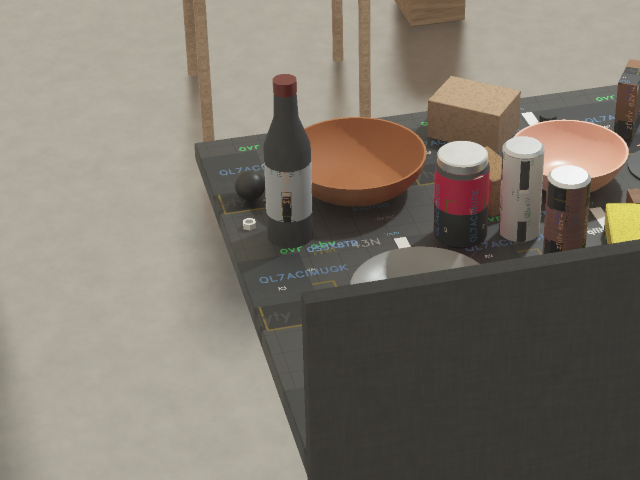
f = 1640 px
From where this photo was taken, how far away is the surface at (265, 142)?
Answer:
2.07 metres, roughly.
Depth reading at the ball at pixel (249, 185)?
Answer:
The camera is 2.20 metres from the ball at pixel (249, 185).
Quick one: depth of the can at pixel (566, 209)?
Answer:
That's 2.01 metres.
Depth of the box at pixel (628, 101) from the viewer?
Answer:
I'd estimate 2.31 metres.
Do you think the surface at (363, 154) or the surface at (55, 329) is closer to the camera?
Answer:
The surface at (363, 154), by the look of it.
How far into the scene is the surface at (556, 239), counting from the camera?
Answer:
Around 2.04 metres.
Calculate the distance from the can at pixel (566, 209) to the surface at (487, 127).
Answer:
Close to 0.33 metres.
